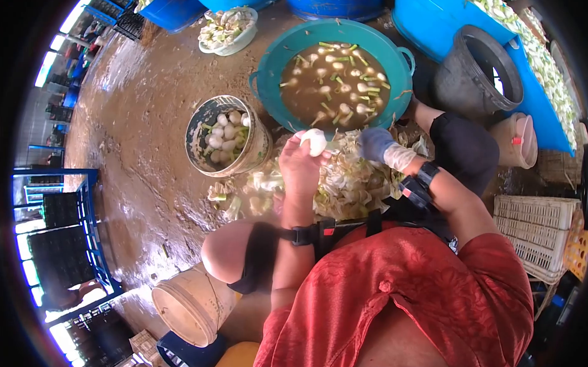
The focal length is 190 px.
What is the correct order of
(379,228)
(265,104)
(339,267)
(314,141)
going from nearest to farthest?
1. (339,267)
2. (314,141)
3. (379,228)
4. (265,104)

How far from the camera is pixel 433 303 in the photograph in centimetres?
13.0

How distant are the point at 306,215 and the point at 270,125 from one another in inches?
20.02

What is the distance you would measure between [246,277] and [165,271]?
0.920m

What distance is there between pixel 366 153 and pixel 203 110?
52.7 centimetres

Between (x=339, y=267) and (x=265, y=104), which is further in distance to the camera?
(x=265, y=104)

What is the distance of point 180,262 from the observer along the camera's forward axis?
32.32 inches

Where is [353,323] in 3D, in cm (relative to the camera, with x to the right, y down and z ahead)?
(6.4, 15.8, 16.4)

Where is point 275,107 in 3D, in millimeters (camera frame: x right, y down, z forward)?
(-64, -250, 596)

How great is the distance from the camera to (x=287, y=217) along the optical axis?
1.126 ft

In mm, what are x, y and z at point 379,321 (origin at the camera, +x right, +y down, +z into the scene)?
(89, 148, 150)

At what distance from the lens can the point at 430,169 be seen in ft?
0.962

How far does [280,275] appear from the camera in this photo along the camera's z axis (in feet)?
1.080

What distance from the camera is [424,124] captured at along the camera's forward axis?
1.525ft

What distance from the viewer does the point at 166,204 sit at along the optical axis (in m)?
0.841

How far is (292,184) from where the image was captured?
1.086 ft

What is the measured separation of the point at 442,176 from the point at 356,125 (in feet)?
1.218

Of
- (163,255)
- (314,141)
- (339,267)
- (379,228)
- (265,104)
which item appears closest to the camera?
(339,267)

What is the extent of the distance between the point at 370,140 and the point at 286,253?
0.970ft

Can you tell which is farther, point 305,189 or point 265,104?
point 265,104

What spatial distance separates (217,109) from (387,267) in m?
0.663

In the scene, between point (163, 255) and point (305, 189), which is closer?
point (305, 189)

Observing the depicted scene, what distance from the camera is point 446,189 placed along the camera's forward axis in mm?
266
